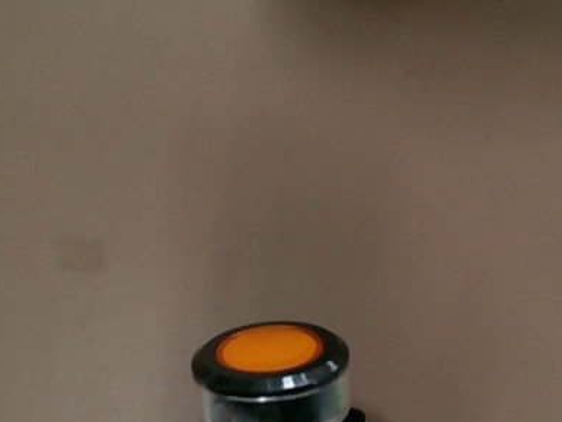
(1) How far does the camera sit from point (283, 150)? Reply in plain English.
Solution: It's about 36.1 centimeters away.
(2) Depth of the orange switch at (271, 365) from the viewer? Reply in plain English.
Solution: Maybe 12.9 centimeters.
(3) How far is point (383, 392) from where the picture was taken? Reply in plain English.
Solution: 41.3 centimeters.
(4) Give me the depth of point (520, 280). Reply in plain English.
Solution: I'd estimate 39.9 centimeters.
